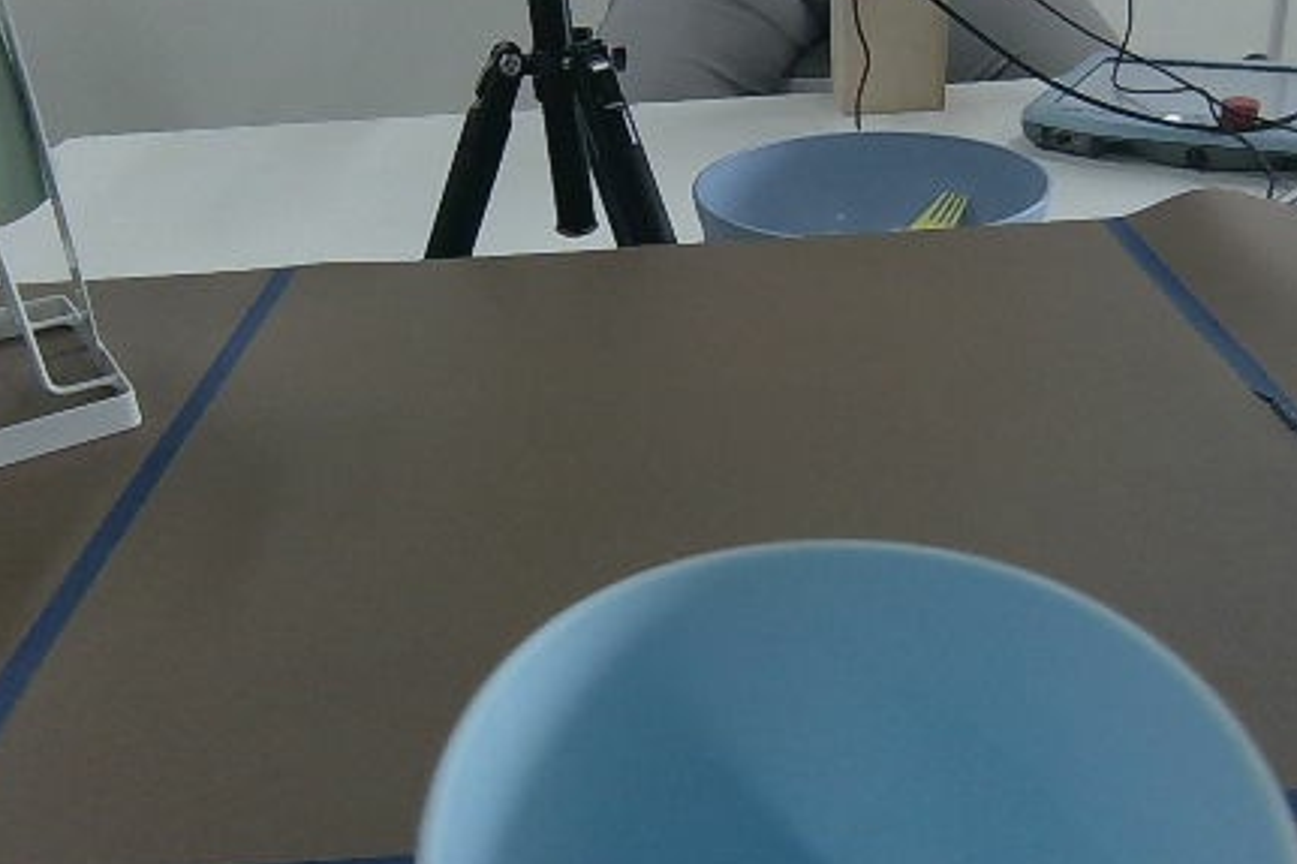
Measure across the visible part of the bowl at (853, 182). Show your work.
Actual size ≈ 19.6 cm
Opposite edges: (693, 192), (1044, 173)
Size in the image = √((1044 - 693)² + (192 - 173)²) = 352 px
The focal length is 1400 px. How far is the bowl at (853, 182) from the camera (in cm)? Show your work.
Distance = focal length · actual size / size in the image = 1400 · 19.6 / 352 = 78.0 cm
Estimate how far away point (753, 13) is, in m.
1.510
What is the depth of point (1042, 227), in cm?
67.0
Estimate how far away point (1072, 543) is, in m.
0.426
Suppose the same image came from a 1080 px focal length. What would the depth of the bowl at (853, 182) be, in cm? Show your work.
Distance = focal length · actual size / size in the image = 1080 · 19.6 / 352 = 60.1 cm
